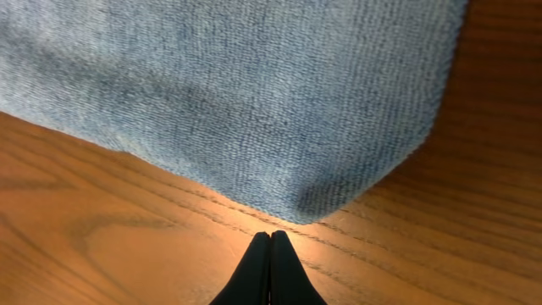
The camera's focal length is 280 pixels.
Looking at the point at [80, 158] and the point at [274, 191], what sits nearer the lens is the point at [274, 191].
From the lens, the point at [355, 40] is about 9.0 centimetres away.
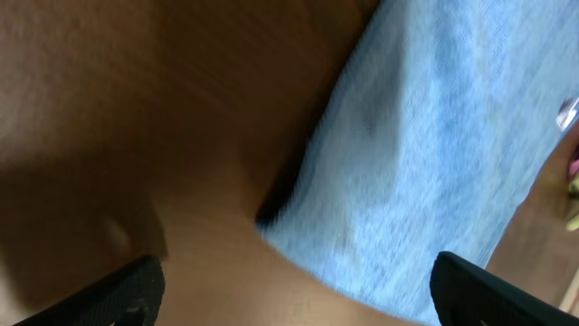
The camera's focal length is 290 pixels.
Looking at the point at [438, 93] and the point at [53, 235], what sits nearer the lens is the point at [53, 235].
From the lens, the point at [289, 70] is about 11.0 centimetres away.
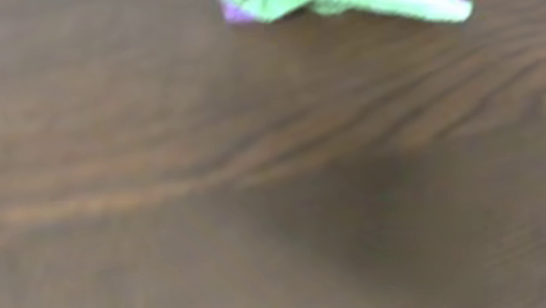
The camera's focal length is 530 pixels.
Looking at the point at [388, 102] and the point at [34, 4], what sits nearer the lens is the point at [388, 102].
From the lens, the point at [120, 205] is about 34.5 centimetres away.
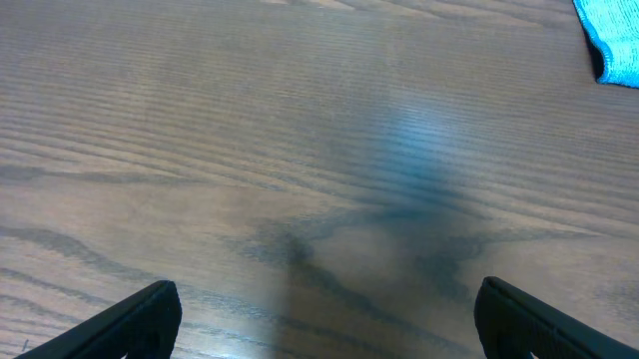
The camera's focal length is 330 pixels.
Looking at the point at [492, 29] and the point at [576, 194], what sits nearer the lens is the point at [576, 194].
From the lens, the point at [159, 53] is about 26.6 centimetres away.
